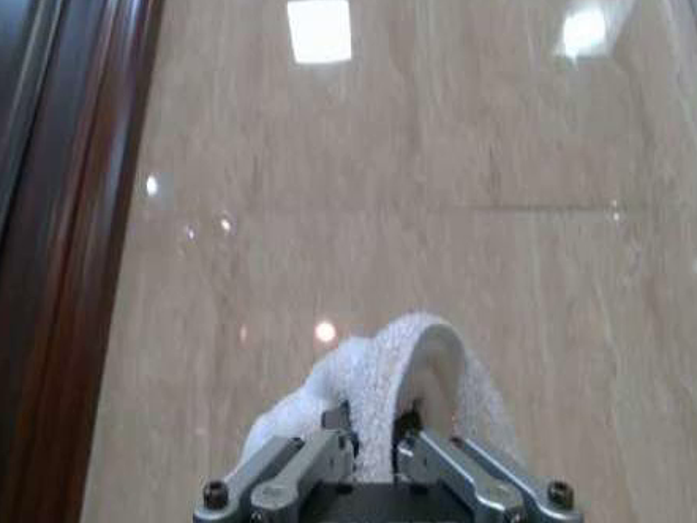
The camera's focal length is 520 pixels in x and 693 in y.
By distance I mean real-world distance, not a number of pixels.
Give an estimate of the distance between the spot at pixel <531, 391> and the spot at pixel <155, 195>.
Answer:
A string stretched from the spot at pixel <531, 391> to the spot at pixel <155, 195> would measure 319 millimetres.
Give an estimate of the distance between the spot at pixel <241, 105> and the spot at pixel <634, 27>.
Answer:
A string stretched from the spot at pixel <241, 105> to the spot at pixel <634, 27> would measure 365 millimetres.
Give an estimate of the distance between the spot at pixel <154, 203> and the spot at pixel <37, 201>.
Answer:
A string stretched from the spot at pixel <154, 203> to the spot at pixel <37, 201> would measure 210 millimetres.
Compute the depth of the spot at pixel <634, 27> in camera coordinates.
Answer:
In camera coordinates, the spot at pixel <634, 27> has a depth of 474 millimetres.
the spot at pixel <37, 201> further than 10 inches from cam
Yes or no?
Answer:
yes
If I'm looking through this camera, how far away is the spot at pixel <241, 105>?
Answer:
The distance from the camera to the spot at pixel <241, 105> is 458 millimetres.
